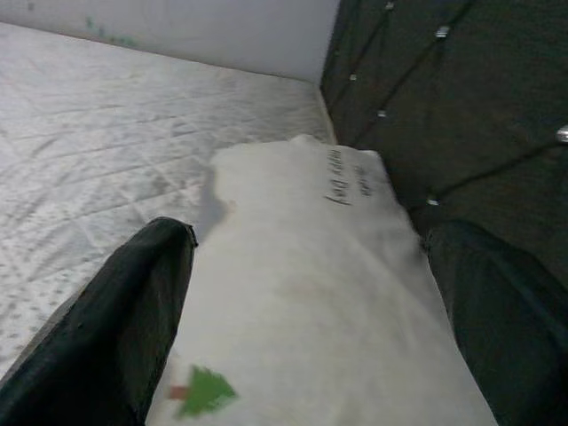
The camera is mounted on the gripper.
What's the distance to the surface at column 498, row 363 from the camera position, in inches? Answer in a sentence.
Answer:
The depth of the surface at column 498, row 363 is 2.9 in.
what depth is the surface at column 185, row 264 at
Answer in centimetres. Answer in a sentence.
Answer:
Relative to the camera, the surface at column 185, row 264 sits at a depth of 9.5 cm.
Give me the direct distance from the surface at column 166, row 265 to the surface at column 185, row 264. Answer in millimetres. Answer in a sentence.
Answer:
The distance from the surface at column 166, row 265 to the surface at column 185, row 264 is 16 mm.
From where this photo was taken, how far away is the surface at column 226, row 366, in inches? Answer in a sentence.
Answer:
The camera is separated from the surface at column 226, row 366 by 11.9 in.
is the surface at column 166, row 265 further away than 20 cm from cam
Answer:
No
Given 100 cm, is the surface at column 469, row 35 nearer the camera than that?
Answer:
Yes
